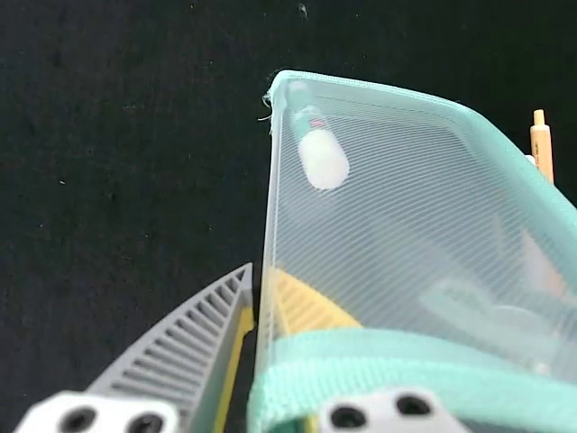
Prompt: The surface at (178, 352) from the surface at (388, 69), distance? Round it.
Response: approx. 22 centimetres

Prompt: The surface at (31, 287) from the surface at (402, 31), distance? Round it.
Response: approx. 27 centimetres

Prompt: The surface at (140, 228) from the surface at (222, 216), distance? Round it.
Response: approx. 5 centimetres

